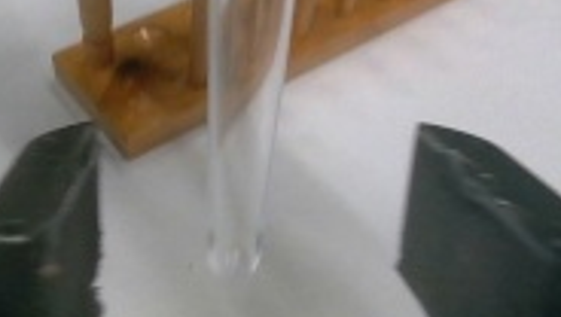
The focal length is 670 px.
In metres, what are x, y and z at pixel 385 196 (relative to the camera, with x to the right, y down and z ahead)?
(0.042, 0.016, 0.284)

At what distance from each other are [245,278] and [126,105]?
0.306ft

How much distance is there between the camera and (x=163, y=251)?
25.2 cm

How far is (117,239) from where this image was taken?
253 mm

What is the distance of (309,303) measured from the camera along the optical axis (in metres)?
0.246

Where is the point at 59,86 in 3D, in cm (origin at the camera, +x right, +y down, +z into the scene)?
(-10.6, -3.4, 30.7)

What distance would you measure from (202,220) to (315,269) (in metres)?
0.048

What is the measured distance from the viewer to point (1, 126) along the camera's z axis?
0.938 feet

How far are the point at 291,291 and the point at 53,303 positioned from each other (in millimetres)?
182

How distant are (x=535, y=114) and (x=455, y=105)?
0.036 metres

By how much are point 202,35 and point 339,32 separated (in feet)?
0.277

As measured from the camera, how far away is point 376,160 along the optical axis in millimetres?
298

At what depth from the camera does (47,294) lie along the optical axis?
0.230 ft

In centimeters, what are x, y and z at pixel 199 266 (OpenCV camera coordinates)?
(-3.1, 4.1, 25.0)

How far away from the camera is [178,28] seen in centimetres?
32.1

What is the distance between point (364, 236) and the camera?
269mm

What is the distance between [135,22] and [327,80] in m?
0.099

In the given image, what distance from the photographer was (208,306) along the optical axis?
239 millimetres
